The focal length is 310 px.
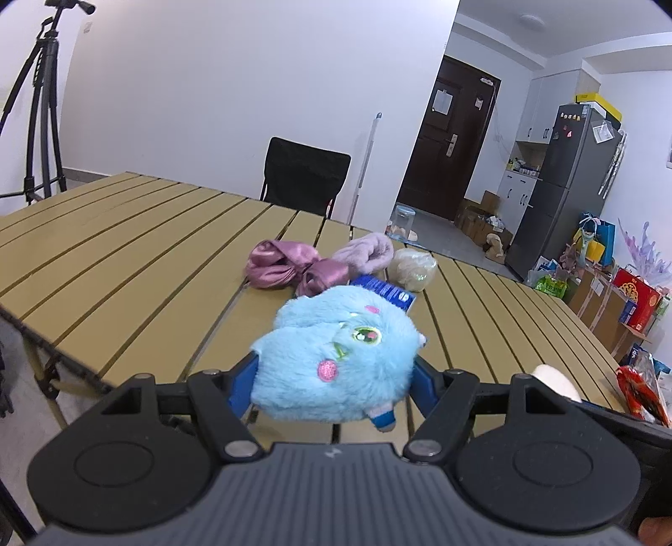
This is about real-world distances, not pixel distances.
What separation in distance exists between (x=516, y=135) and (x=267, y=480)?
15.327 ft

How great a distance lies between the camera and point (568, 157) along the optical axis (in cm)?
203.2

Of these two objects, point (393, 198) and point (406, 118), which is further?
point (393, 198)

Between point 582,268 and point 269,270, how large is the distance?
2591 mm

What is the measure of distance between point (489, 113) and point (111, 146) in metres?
4.234

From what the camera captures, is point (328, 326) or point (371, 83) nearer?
point (328, 326)

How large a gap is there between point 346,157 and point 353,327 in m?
1.270

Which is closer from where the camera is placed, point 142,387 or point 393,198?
point 142,387

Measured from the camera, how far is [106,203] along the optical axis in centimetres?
44.7

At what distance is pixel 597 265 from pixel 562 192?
27.62 inches

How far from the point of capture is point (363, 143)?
166.3 centimetres

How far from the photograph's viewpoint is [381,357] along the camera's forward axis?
12.7 cm

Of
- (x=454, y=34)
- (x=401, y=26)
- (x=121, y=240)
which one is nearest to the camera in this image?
(x=121, y=240)

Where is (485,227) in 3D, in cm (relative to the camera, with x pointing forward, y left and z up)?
(329.6, -174.3, 62.9)

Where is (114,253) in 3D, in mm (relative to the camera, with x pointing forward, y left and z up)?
(321, 274, 34)

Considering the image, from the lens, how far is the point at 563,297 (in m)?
2.099

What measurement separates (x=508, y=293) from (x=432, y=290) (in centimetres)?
23.7

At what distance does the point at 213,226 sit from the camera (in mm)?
478

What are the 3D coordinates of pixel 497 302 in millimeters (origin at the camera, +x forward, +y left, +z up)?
(522, -299, -39)

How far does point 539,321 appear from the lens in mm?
506

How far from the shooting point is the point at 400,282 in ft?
1.505

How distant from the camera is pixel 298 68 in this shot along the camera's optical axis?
58.37 inches

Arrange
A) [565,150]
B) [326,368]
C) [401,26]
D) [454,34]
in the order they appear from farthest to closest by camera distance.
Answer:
[454,34], [565,150], [401,26], [326,368]
